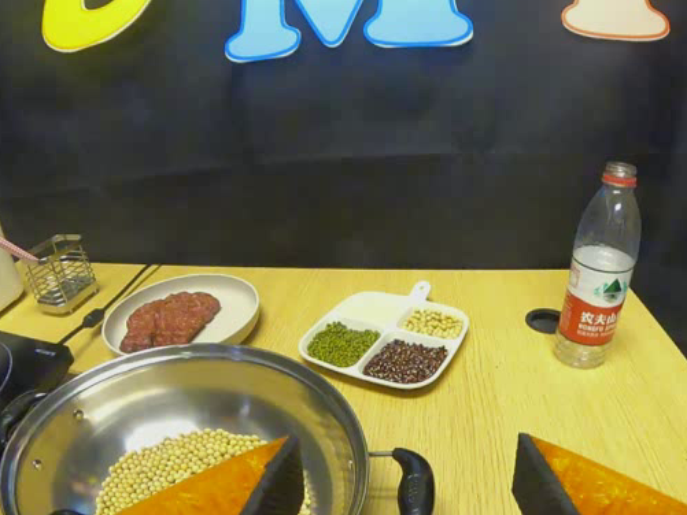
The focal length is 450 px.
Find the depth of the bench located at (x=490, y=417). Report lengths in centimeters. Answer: The distance from the camera to the bench located at (x=490, y=417) is 35.6cm.
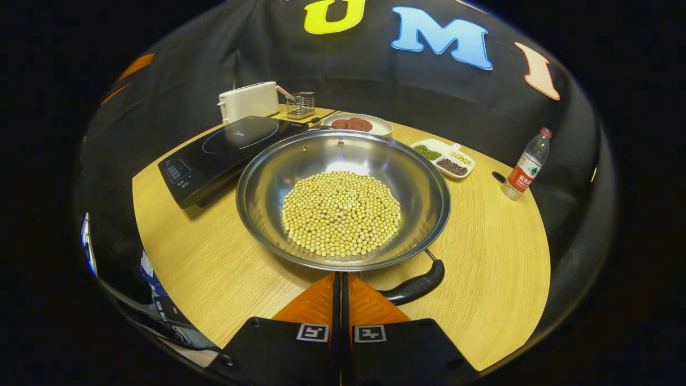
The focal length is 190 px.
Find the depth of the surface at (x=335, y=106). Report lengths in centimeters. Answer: The distance from the camera to the surface at (x=335, y=106) is 73.1cm.
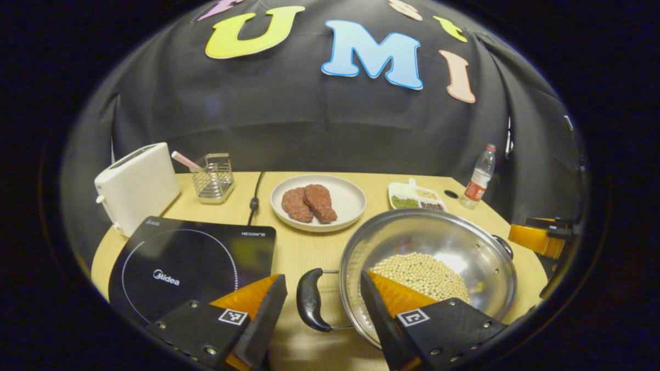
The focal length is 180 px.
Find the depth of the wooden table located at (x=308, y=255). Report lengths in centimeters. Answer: The distance from the camera to the wooden table located at (x=308, y=255) is 27.0cm.
